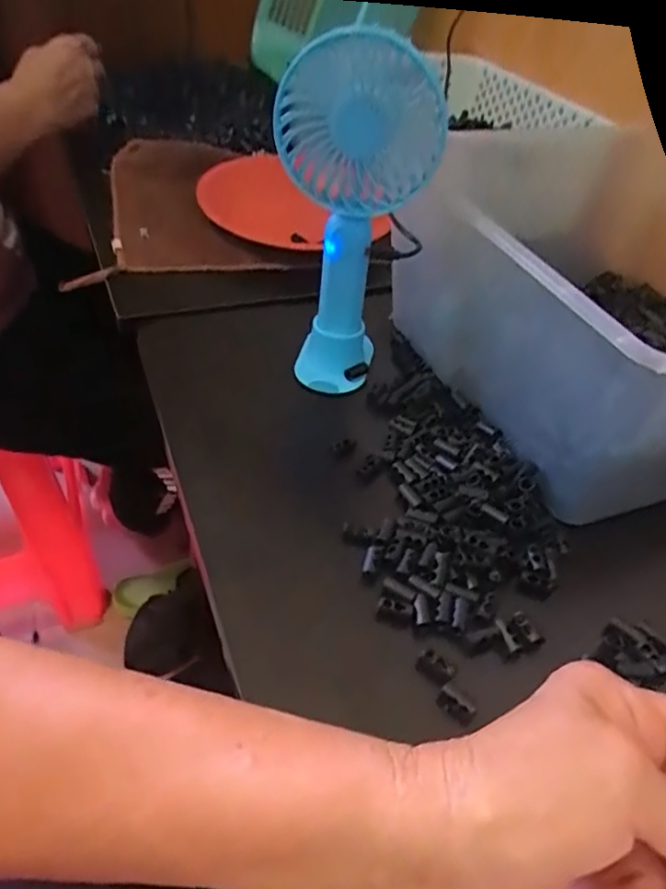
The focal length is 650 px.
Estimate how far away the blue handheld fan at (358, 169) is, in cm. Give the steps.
Edges: (358, 27), (358, 389)
Physical span ≈ 24.1 cm
Span in pixels = 389 − 27 = 362 px
Depth = focal length × physical span / span in pixels = 650 × 24.1 / 362 = 43.3 cm
